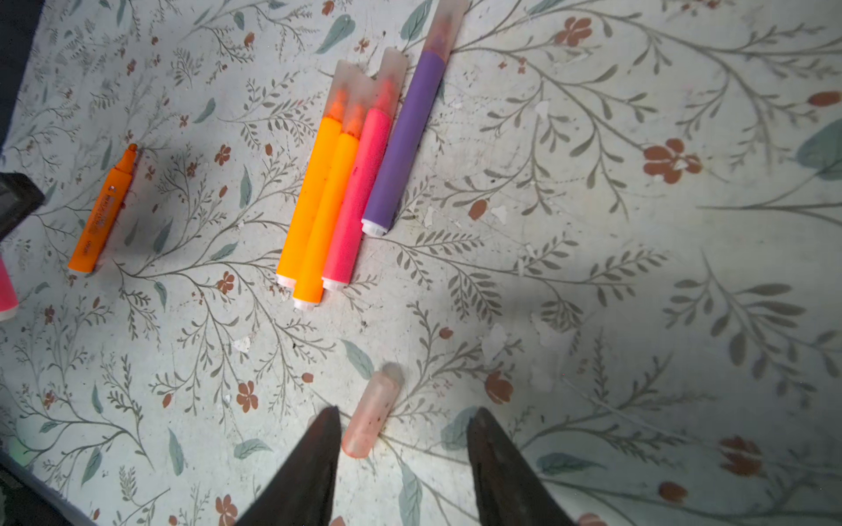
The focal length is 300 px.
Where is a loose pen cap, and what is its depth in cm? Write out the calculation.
Position in the image: (371, 412)
Edges: (358, 403), (387, 417)
Size in pixels = √((387 - 358)² + (417 - 403)²) = 32 px
Real size ≈ 1.6 cm
Depth = focal length × real size / size in pixels = 300 × 1.6 / 32 = 15.0 cm
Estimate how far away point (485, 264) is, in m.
0.143
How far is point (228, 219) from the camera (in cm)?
21.6
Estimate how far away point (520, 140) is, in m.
0.146
